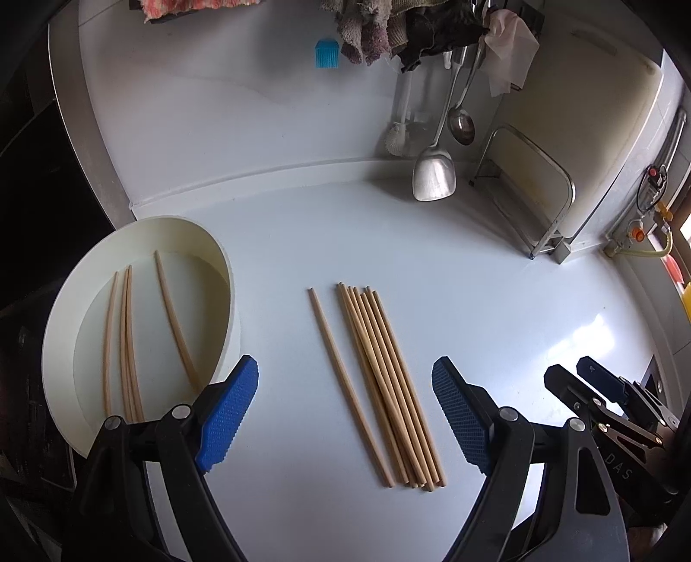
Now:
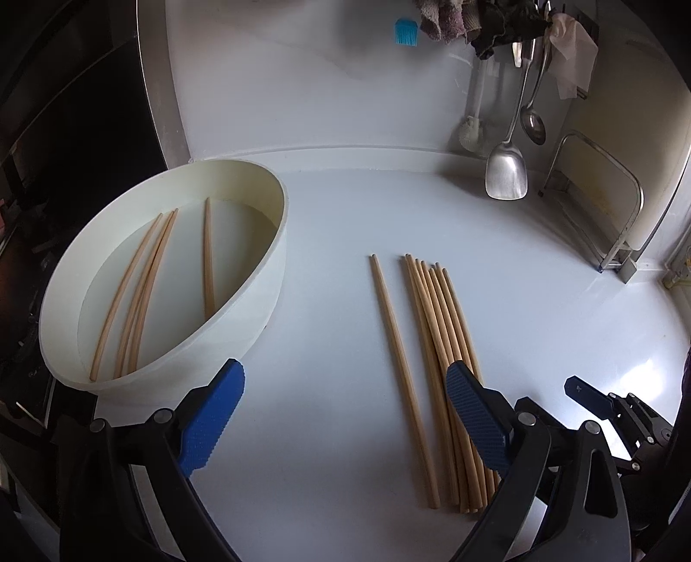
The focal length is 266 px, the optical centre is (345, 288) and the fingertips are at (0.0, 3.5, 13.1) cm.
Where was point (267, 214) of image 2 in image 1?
[214, 265]
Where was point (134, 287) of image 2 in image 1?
[117, 347]
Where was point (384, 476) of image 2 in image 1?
[346, 466]
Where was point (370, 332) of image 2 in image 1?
[318, 360]
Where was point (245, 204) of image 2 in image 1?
[192, 255]
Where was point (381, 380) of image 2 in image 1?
[331, 396]
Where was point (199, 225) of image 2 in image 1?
[154, 279]
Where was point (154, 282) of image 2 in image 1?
[132, 339]
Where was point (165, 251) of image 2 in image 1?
[132, 309]
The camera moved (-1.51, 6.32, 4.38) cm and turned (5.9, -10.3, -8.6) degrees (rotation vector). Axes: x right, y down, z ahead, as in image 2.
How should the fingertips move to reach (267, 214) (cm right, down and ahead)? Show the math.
Same point in image 1: (214, 265)
Lens distortion: small
Corrected for the turn = (214, 265) rotated by (-5.9, 10.3, 8.6) degrees = (272, 279)
Shift in y = 279 − 214 = 65 px
Pixels from centre = 279 − 288 = -9 px
Depth = (focal length × move down − pixels from centre × move ahead) ÷ shift = (266 × 6.32 − (-9) × 4.38) ÷ 65 = (1681.12 − (-39.42)) ÷ 65 = 1720.54 ÷ 65 = 26.5 cm
Right of the camera ≈ -8.2 cm
Down from the camera ≈ -7.8 cm
From the fingertips = (right, down, depth) − fingertips = (-8.2, -7.8, 26.5) − (0.0, 3.5, 13.1) = (-8.2, -11.3, 13.4) cm
Between the fingers? no
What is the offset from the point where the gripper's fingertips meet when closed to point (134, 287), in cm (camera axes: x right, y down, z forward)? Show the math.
Same point in image 1: (117, 347)
Lens distortion: too large to triangulate
Depth ≈ 21.0 cm
Right of the camera ≈ -21.8 cm
Down from the camera ≈ -0.2 cm
From the fingertips = (right, down, depth) − fingertips = (-21.8, -0.2, 21.0) − (0.0, 3.5, 13.1) = (-21.8, -3.7, 7.9) cm
Between the fingers? no
